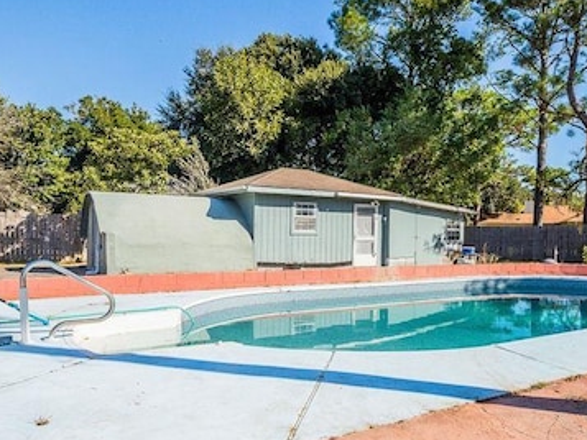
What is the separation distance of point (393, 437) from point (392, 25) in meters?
22.6

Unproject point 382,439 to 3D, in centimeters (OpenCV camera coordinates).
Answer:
(62, 152, 312)

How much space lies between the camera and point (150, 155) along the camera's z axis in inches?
836

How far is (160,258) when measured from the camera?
42.1 feet

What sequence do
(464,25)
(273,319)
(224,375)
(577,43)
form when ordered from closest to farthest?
1. (224,375)
2. (273,319)
3. (577,43)
4. (464,25)

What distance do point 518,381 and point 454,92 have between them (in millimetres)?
18532

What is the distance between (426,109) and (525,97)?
4230 millimetres

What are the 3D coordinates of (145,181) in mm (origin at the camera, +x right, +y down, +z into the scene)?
(-6121, -1613, 21268)

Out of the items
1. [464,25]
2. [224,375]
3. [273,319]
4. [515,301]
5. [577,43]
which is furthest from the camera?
[464,25]

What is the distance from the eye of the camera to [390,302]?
11.8 meters

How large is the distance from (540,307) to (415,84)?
46.2 ft

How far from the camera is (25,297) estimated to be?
5844mm

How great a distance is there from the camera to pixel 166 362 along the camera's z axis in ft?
16.6

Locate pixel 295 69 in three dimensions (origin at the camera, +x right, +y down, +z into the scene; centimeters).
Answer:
(25, -806, 2566)

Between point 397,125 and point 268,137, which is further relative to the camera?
point 268,137

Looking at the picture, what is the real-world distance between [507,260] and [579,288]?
765 centimetres

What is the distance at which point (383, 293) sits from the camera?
475 inches

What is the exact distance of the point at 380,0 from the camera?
22162 millimetres

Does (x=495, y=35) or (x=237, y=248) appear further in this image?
(x=495, y=35)

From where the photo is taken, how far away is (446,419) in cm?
339

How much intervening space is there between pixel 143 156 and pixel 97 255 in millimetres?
8702

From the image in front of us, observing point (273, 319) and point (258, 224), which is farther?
point (258, 224)

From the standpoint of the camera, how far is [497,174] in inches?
822
